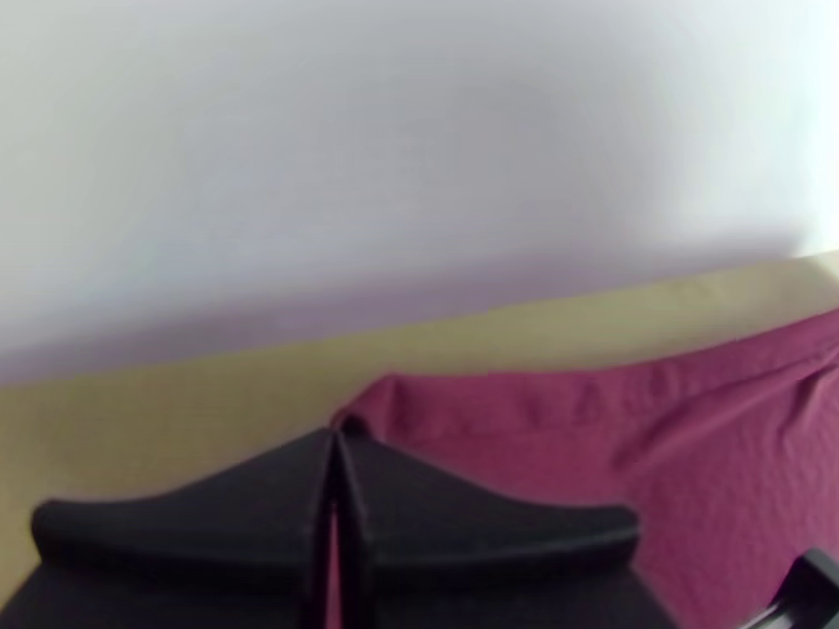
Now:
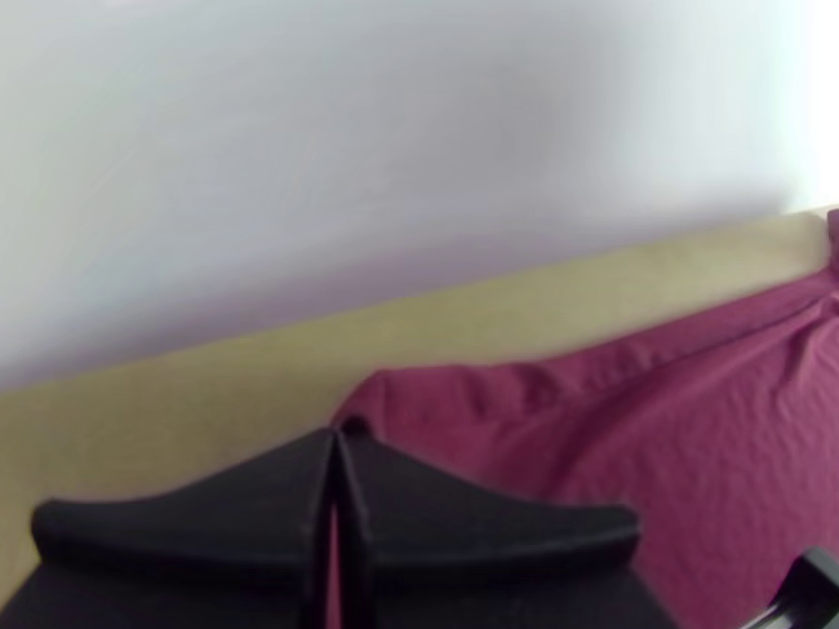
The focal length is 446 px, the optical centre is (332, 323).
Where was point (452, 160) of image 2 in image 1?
[483, 184]
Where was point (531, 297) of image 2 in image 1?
[556, 325]
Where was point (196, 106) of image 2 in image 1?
[236, 111]
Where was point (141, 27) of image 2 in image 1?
[187, 27]
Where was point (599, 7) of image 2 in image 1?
[636, 41]
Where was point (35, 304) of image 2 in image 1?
[55, 295]
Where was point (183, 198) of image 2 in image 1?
[216, 201]
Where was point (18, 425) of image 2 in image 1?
[33, 416]
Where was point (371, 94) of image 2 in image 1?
[410, 113]
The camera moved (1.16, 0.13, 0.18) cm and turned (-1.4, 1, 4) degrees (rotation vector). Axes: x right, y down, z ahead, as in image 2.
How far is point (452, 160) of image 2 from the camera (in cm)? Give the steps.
Match in image 1: (483, 184)
Lens distortion: too large to triangulate
Depth ≈ 31.1 cm
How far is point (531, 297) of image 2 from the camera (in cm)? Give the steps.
Match in image 1: (556, 325)
Lens distortion: too large to triangulate
Depth ≈ 22.6 cm
